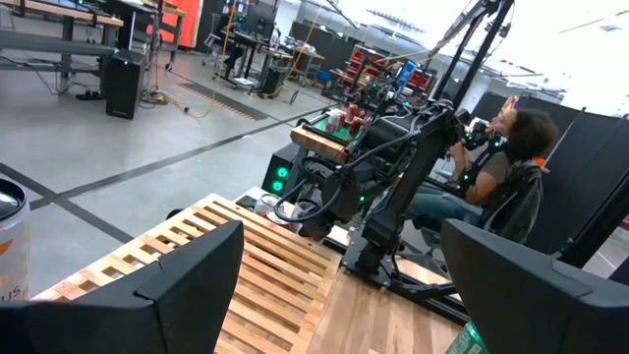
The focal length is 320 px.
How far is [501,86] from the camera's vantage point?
5.086 m

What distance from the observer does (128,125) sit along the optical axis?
3.092 m

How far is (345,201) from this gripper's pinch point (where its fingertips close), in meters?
0.393

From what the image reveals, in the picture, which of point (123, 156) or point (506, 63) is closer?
point (123, 156)

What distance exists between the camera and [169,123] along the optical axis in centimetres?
350.6

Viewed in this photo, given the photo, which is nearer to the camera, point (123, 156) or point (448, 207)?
point (448, 207)

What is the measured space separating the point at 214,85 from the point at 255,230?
211.34 inches

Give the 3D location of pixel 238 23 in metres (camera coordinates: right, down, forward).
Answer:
(-1.327, -2.657, 5.378)

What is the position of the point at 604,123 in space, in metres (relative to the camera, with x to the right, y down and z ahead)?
(3.013, -0.586, 3.288)

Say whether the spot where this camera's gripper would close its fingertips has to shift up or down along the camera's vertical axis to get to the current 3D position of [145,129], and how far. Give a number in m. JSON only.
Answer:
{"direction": "up", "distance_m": 0.520}

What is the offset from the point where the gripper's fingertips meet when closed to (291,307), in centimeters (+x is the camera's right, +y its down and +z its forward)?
(-4.2, 14.3, 29.3)

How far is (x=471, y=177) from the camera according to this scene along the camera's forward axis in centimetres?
185.8

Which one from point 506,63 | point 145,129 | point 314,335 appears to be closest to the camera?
point 314,335

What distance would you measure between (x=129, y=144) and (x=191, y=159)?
1.727ft

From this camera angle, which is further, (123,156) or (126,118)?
(126,118)

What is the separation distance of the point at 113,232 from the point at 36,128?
4.664ft

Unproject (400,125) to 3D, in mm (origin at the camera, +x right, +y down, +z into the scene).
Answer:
(135, -87, 513)

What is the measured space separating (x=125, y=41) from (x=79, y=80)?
630 mm

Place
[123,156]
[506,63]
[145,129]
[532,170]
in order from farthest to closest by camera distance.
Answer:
[506,63], [145,129], [123,156], [532,170]

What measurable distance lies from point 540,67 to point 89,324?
6.090m

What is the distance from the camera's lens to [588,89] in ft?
14.721

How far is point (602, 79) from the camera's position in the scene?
170.35 inches

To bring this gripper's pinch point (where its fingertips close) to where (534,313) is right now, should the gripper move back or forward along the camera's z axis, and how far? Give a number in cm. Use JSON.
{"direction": "back", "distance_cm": 4.2}

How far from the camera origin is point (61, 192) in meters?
1.936

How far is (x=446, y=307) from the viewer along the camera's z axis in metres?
0.770

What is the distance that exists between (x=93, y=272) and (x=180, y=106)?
4166mm

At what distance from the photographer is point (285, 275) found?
0.447 m
